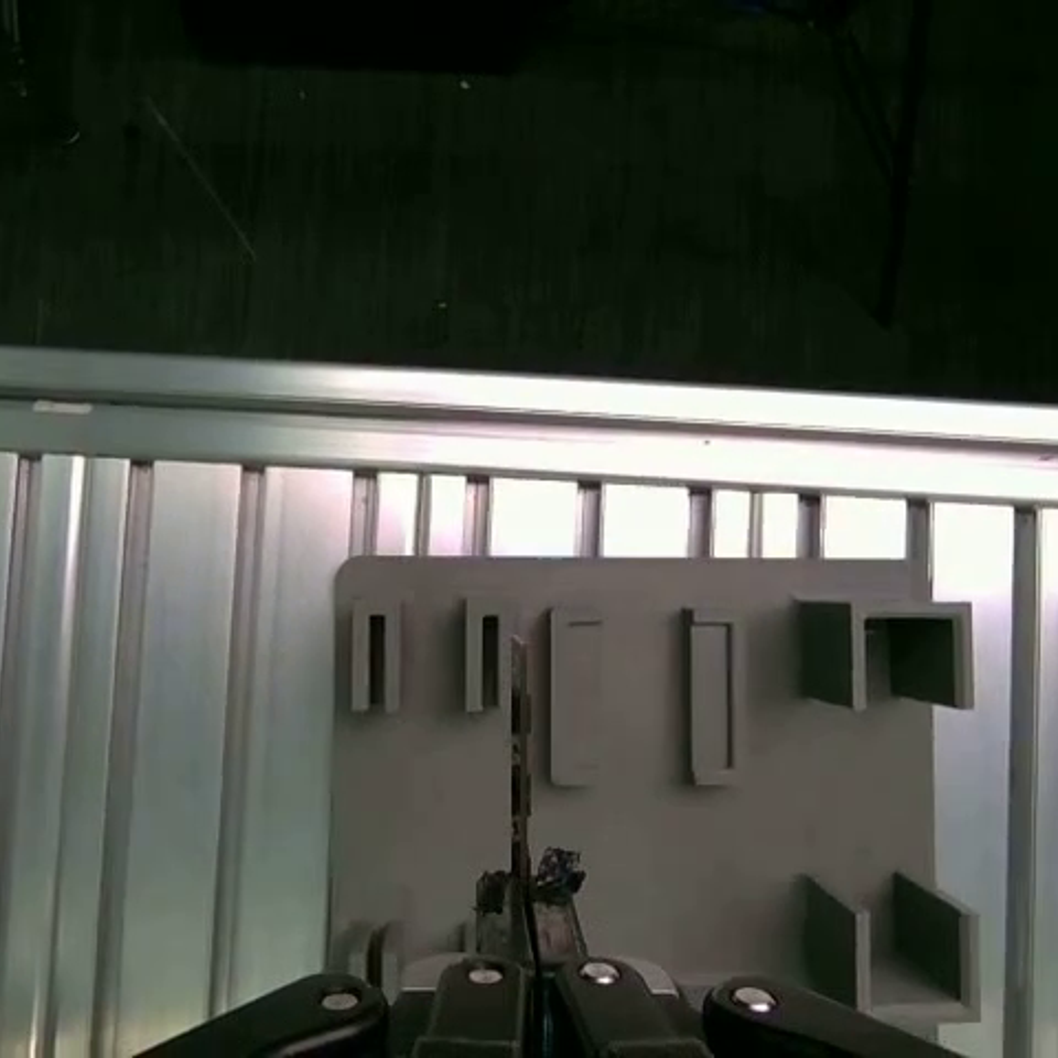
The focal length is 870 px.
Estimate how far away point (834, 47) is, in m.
1.049
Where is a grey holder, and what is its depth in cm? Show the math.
Pixel: (748, 821)
Edge pixels: (335, 787), (930, 794)
Size in the image = √((930 - 335)² + (794 - 787)²) = 595 px
Real size ≈ 20.5 cm
Distance from the camera = focal length · real size / size in the image = 870 · 20.5 / 595 = 30.0 cm
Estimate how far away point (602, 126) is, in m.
1.145
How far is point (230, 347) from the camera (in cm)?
112.4
